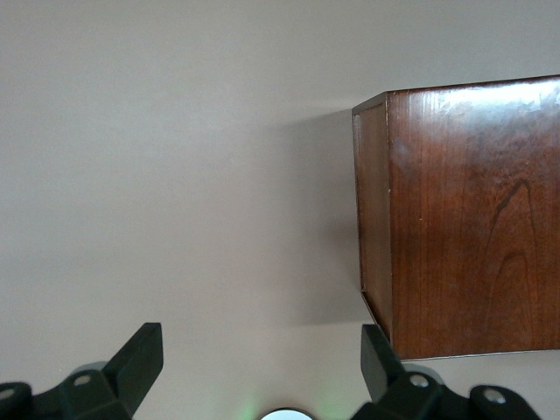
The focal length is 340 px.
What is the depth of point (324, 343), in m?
0.679
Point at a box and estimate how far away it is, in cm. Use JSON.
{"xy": [472, 219], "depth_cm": 40.7}
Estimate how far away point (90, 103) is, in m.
0.593
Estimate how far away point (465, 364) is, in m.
0.685
